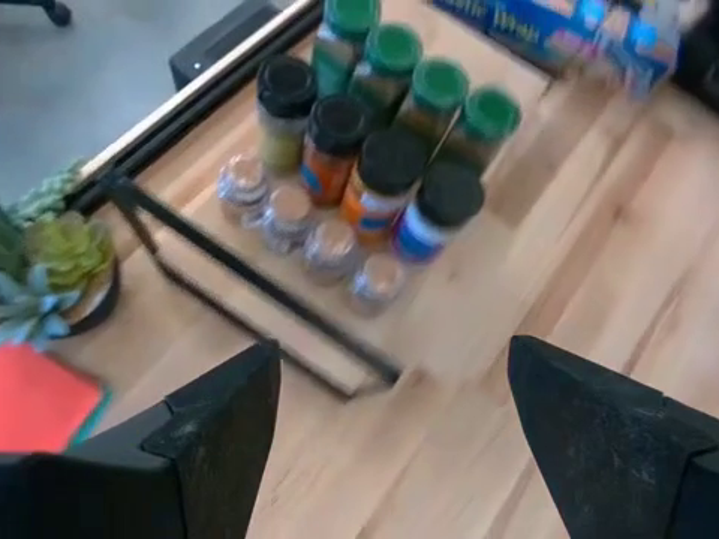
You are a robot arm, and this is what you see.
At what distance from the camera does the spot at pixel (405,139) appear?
13.3 inches
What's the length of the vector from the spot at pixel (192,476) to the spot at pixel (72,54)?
65.8 inches
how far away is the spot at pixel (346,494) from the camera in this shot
15.7 inches
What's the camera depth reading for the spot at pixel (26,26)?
54.1 inches
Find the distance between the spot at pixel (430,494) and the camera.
16.2 inches
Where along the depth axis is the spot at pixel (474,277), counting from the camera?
19.1 inches
